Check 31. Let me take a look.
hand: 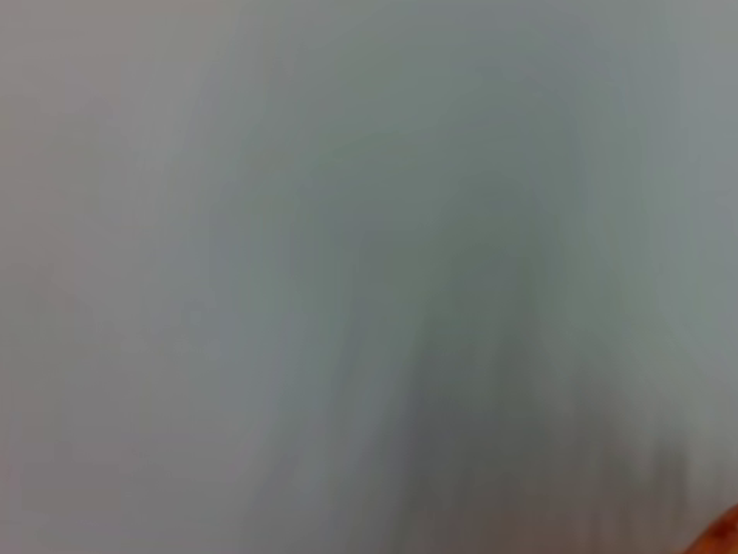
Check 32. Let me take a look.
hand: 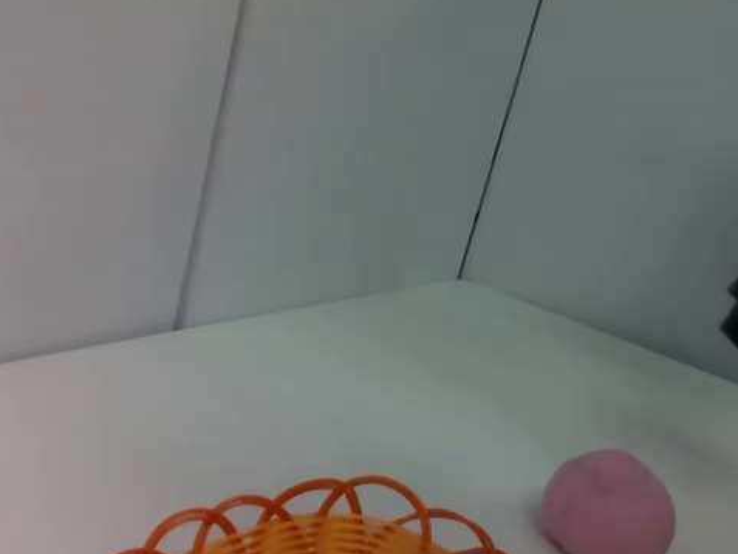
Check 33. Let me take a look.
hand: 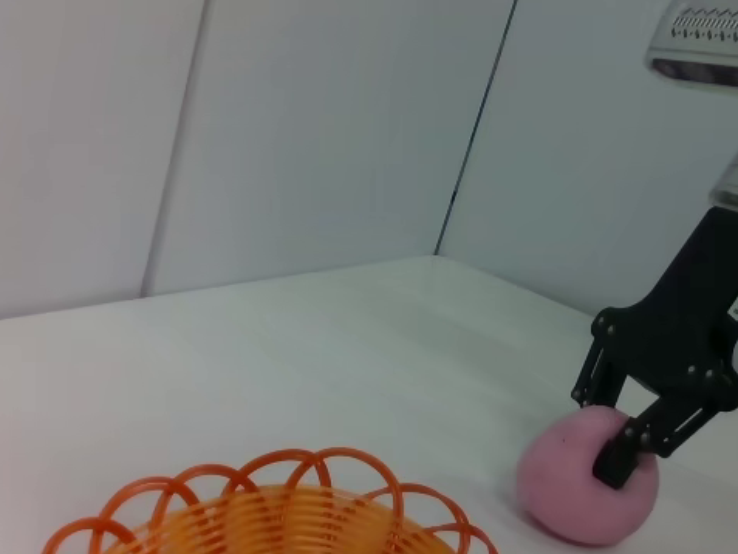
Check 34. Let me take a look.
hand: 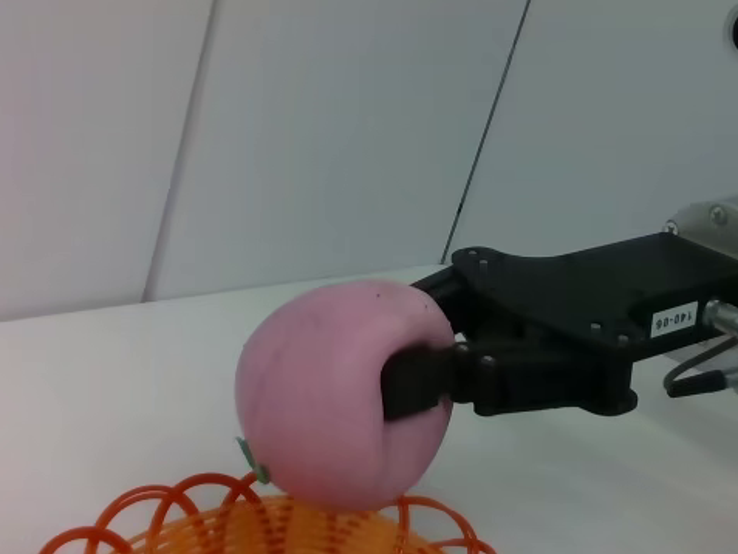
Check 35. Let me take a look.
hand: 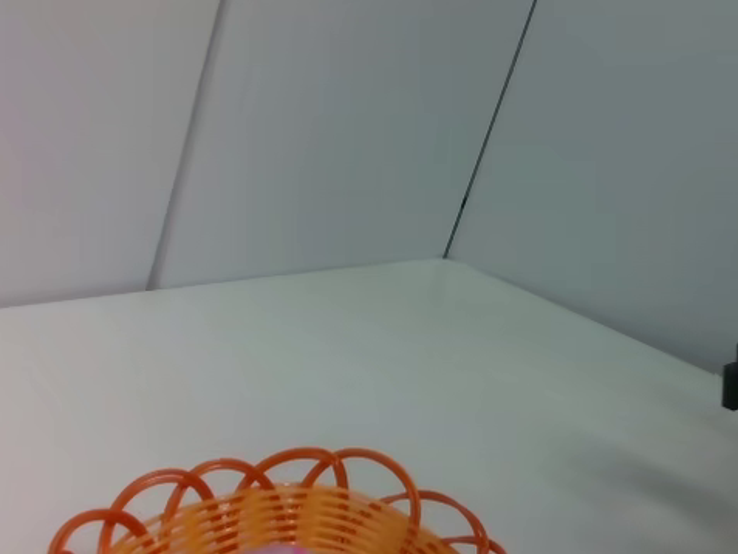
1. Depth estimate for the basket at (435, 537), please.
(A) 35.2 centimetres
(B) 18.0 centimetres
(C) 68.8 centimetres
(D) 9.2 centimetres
A
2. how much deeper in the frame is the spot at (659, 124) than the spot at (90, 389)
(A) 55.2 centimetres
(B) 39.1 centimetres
B
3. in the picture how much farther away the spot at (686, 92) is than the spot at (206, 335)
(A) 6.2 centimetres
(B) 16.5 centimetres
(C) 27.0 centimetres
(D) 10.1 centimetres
C
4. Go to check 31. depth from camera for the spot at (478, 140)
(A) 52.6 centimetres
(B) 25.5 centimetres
B
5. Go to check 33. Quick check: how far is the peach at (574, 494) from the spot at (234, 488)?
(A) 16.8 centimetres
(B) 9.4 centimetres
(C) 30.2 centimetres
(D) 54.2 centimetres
A
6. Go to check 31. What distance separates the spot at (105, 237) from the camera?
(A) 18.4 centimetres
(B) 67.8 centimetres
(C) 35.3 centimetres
A
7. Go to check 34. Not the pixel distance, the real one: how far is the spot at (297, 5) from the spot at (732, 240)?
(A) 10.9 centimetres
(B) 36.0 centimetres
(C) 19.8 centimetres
B
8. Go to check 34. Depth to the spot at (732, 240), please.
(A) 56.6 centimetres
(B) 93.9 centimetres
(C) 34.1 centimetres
C
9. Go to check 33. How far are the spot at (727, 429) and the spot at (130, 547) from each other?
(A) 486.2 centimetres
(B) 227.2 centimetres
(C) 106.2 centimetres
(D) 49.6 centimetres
D
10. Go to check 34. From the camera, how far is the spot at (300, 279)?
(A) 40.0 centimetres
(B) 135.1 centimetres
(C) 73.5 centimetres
C
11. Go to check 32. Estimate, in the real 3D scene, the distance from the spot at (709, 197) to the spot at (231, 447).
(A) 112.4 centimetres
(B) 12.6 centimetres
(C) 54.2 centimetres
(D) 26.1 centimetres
C
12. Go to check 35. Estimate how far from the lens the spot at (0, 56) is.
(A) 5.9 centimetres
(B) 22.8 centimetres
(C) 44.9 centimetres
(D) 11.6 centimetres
C
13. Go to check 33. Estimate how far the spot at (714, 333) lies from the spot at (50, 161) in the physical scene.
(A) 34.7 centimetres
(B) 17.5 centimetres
A
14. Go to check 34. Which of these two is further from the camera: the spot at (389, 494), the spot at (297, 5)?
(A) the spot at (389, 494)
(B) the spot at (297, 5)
B
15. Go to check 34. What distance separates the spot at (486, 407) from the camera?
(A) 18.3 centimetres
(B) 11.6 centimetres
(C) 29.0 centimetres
C
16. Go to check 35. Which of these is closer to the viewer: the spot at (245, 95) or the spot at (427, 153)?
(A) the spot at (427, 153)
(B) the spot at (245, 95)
B
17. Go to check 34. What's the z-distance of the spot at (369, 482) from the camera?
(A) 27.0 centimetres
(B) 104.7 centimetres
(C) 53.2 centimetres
A
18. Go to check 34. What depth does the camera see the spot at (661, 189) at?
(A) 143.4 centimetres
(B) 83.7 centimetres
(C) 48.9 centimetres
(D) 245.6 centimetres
B
